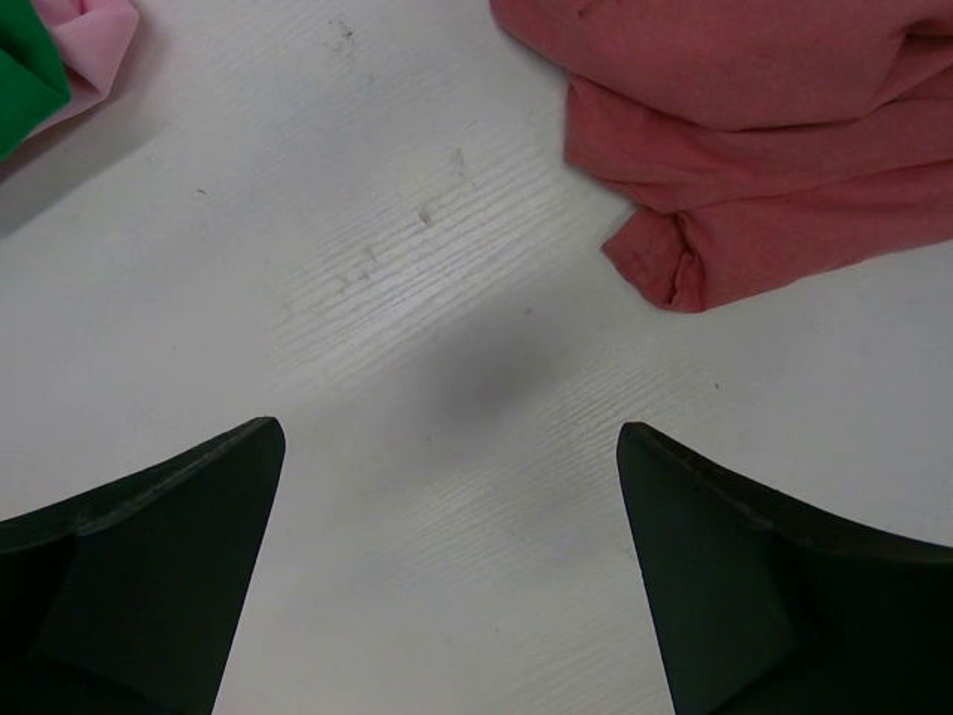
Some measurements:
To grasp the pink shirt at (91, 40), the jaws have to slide left.
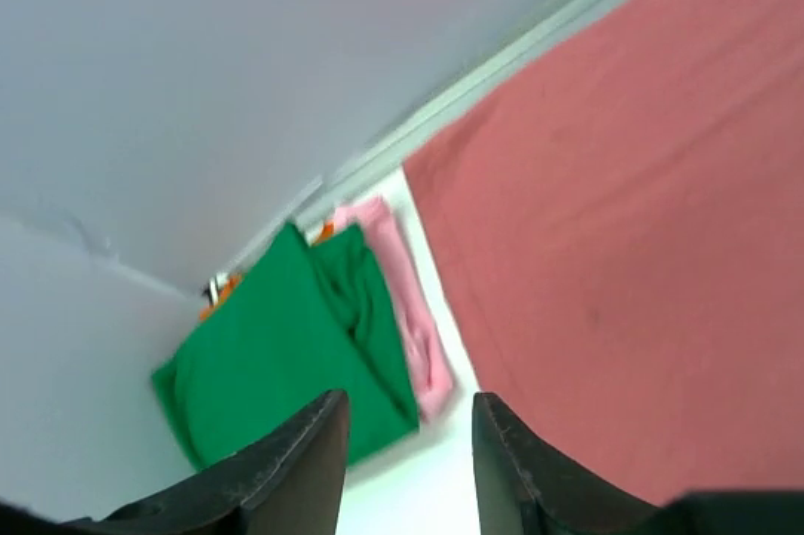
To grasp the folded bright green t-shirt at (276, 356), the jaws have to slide left.
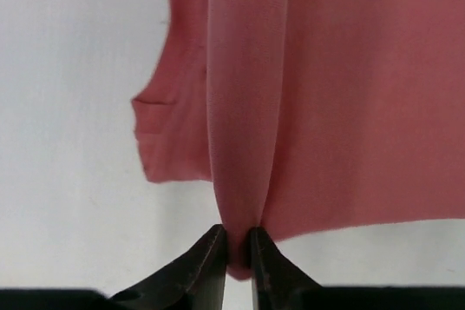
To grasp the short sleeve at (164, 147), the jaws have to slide left.
